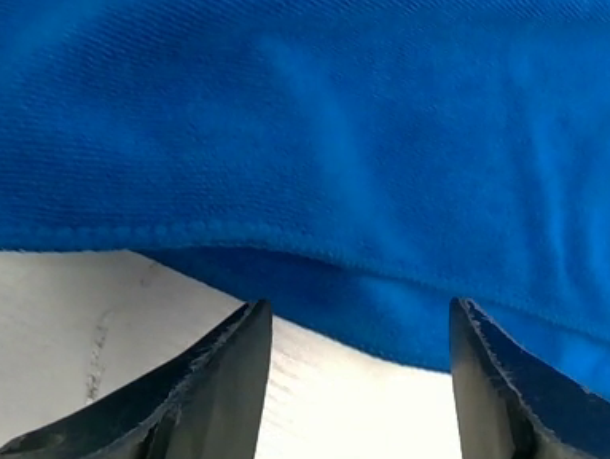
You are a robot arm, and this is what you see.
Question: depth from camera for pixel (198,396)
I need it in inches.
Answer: About 3.7 inches.

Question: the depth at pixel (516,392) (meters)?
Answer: About 0.086 meters.

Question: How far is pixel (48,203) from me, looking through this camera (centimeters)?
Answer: About 14.1 centimeters.

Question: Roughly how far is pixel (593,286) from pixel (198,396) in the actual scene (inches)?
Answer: About 6.6 inches.

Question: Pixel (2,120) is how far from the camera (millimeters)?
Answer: About 136 millimeters.

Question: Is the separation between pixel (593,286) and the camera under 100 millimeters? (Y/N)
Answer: N.

